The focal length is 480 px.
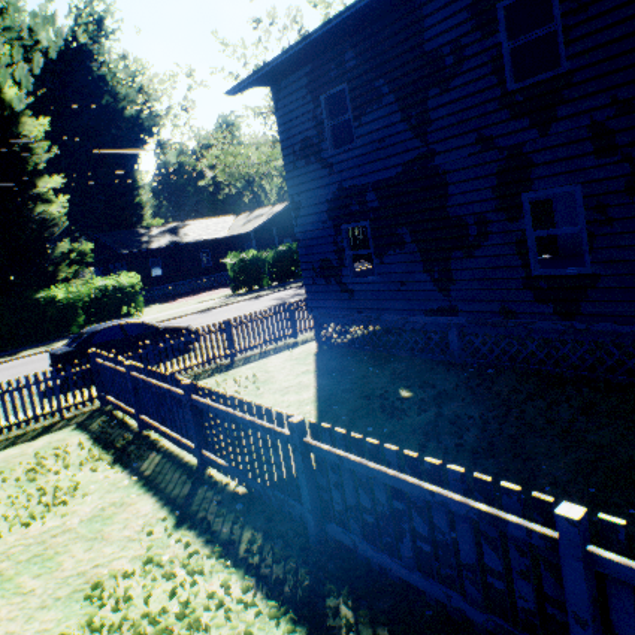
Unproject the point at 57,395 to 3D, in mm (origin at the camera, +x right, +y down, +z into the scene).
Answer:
(-6508, 1905, 11695)

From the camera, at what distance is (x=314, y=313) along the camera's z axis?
14.7 meters

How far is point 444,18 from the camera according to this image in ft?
30.7

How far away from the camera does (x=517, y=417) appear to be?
8.12 meters

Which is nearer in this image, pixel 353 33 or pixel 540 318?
pixel 540 318

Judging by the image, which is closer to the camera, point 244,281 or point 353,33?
point 353,33

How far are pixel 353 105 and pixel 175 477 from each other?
9340 mm

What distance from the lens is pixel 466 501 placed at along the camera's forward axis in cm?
397

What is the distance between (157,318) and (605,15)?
2432 cm

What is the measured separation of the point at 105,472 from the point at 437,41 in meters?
10.5

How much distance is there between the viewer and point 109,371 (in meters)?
11.4

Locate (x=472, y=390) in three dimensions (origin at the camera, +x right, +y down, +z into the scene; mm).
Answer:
(2897, 1335, 9448)

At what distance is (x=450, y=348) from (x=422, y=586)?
24.4ft

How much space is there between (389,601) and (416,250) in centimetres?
800

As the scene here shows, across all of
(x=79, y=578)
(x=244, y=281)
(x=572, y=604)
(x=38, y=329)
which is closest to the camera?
(x=572, y=604)

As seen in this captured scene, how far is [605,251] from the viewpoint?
334 inches

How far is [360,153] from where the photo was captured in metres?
11.9

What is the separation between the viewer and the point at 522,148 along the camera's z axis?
29.5ft

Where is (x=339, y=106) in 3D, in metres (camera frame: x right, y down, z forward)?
(0.58, -5.69, 12.46)

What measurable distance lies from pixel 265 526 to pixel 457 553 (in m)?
2.31

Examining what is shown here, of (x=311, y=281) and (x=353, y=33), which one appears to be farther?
(x=311, y=281)

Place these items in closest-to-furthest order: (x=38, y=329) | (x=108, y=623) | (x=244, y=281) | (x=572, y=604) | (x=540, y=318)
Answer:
(x=572, y=604) < (x=108, y=623) < (x=540, y=318) < (x=38, y=329) < (x=244, y=281)

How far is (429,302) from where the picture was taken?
37.8 ft
